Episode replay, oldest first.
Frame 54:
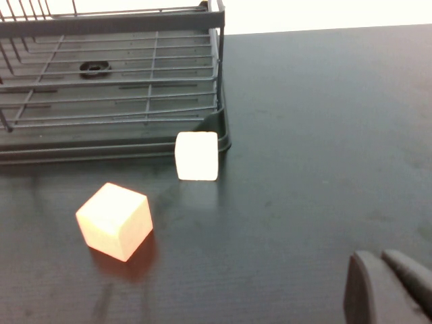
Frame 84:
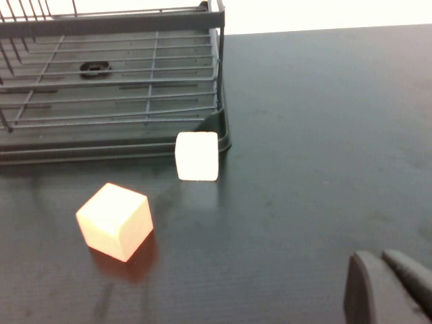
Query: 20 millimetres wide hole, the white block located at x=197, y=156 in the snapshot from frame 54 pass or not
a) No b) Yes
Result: a) No
